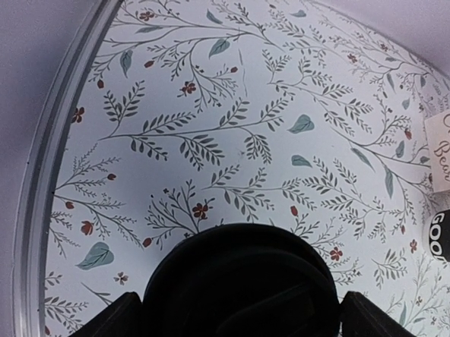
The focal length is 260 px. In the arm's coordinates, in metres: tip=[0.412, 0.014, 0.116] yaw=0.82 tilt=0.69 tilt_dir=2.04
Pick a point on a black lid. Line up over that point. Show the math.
Black lid: pixel (242, 294)
Where the gripper would land: (241, 309)
Error right in the image ≈ 0.000 m
Error up in the image ≈ 0.008 m
Image right, in the arm's axes = (cos(yaw), sin(yaw)) = (cos(0.82), sin(0.82)) = (0.682, 0.731)
Image up, in the arm's axes = (-sin(yaw), cos(yaw)) = (-0.731, 0.682)
Move = error right × image right + error up × image up = 0.000 × (0.682, 0.731) + 0.008 × (-0.731, 0.682) = (-0.006, 0.005) m
Target = tip + move = (0.412, 0.014) + (-0.006, 0.005) = (0.406, 0.019) m
Length of the move = √((-0.006)² + 0.005²) = 0.008 m
Lined up already (within 0.02 m)? 0.008 < 0.02, so yes
